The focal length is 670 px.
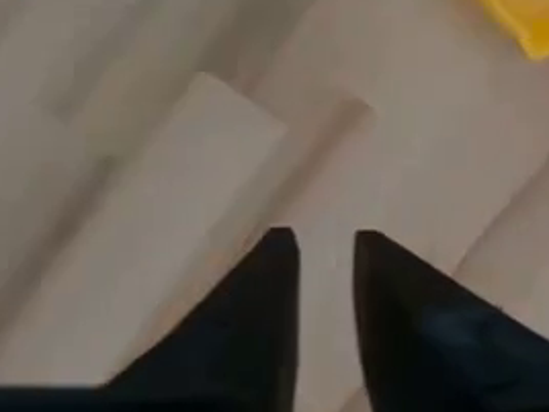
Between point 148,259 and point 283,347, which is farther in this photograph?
point 148,259

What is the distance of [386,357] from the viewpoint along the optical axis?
0.090 meters

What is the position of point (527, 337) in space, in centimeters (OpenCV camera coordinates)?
(2.7, 1.4, 7.1)

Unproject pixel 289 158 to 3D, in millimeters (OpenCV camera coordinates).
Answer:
(6, -20, 270)

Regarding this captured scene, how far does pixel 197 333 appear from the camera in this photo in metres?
0.070

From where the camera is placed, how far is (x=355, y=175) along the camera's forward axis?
272 millimetres

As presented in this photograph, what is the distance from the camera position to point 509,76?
0.261 meters

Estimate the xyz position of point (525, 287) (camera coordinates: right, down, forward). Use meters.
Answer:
(0.107, 0.035, 0.286)

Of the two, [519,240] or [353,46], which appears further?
[519,240]

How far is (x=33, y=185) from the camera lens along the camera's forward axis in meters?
0.272

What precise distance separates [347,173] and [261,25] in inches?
2.71

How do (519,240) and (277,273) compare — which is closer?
(277,273)

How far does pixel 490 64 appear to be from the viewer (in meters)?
0.260

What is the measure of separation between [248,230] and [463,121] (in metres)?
0.098

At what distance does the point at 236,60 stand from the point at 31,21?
8.1cm

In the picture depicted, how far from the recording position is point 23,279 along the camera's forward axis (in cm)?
28.3

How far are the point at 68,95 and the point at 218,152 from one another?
6.4 cm

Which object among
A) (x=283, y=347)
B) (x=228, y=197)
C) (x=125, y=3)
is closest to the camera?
(x=283, y=347)

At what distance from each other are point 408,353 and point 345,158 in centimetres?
19.5

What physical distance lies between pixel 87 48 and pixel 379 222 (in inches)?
5.42

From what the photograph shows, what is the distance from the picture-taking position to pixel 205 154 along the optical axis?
0.269 m

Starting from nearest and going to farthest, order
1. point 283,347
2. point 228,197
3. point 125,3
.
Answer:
point 283,347 < point 125,3 < point 228,197

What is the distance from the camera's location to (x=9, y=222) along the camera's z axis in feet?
0.906
